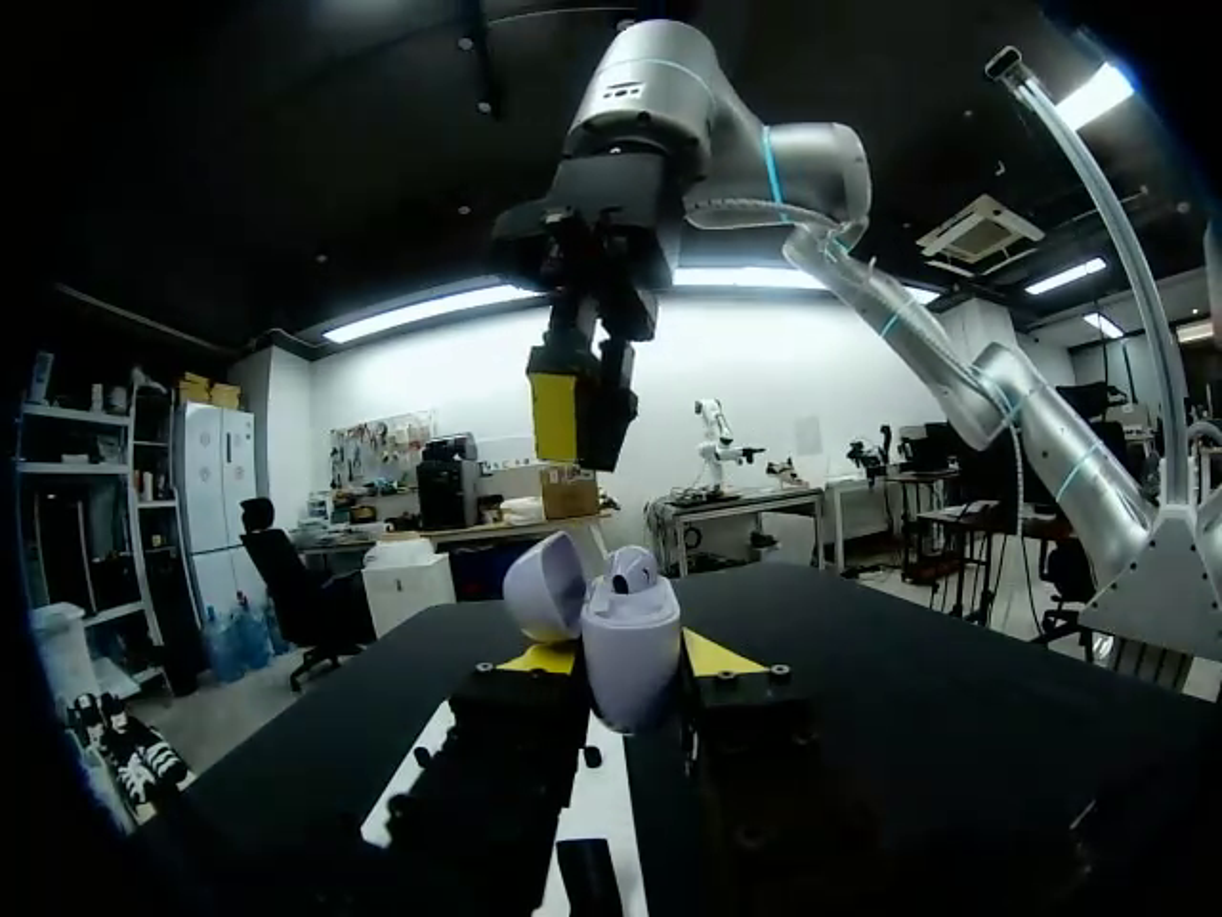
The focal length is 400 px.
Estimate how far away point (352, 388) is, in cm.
296.9
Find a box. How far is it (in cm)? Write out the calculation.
Location: (569, 488)
Edges: (543, 494), (596, 487)
Span in the image = sqrt((596 - 543)^2 + (494 - 487)^2) = 53 px
Actual span: about 33.1 cm
Distance = focal length * actual span / span in the image = 400 * 33.1 / 53 = 249.8 cm
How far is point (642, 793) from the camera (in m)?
0.186
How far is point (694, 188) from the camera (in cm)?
23.6
